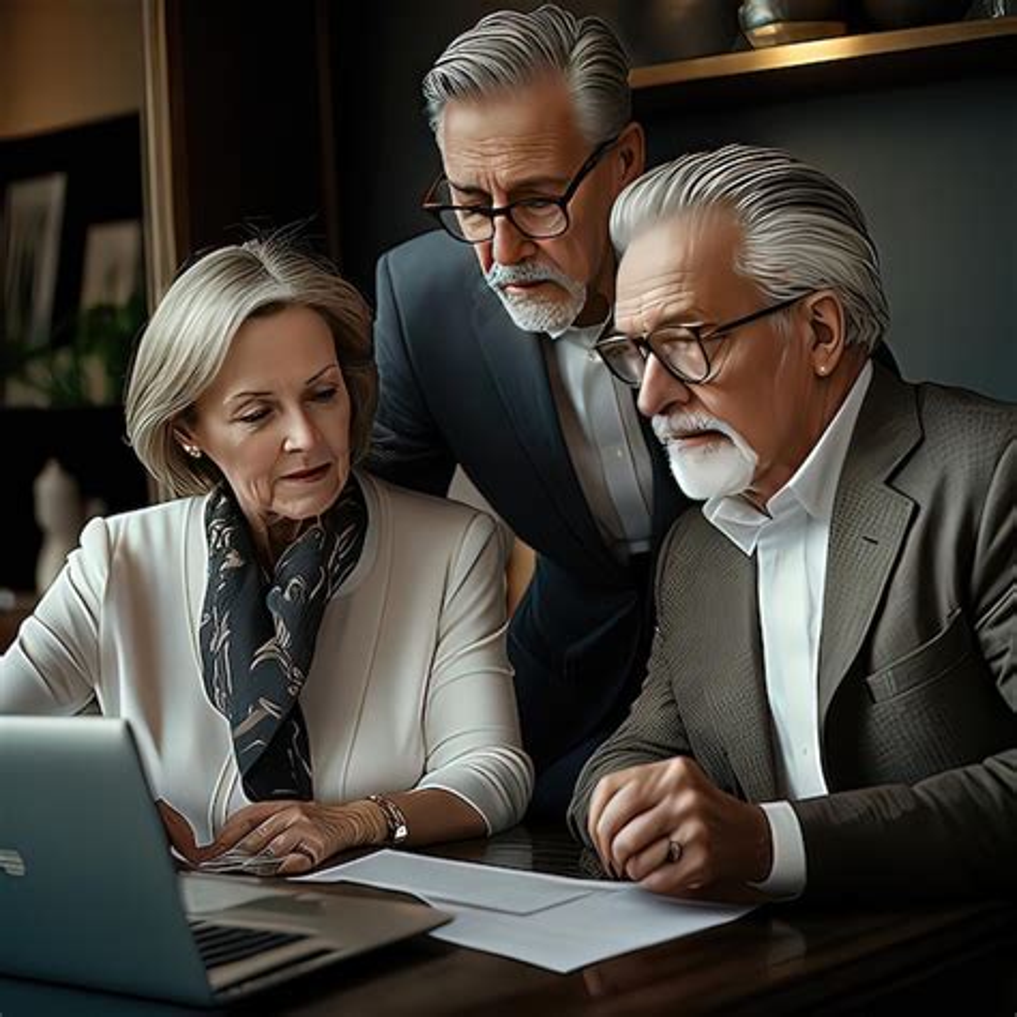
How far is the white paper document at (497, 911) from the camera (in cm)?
173.2
